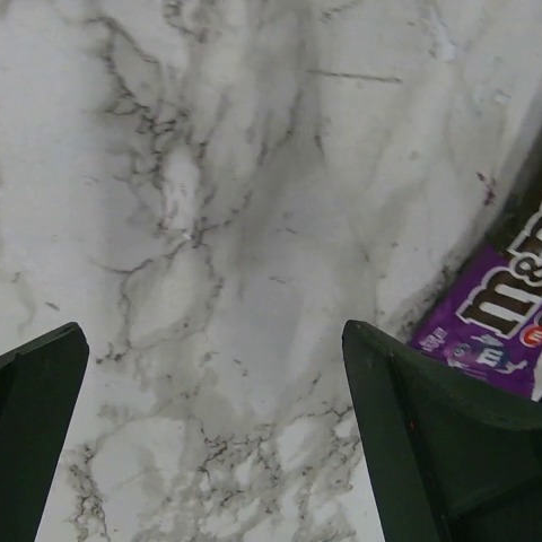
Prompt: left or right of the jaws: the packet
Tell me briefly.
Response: From what I can see, right.

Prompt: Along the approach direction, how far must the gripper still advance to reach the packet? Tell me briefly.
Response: 0.015 meters forward.

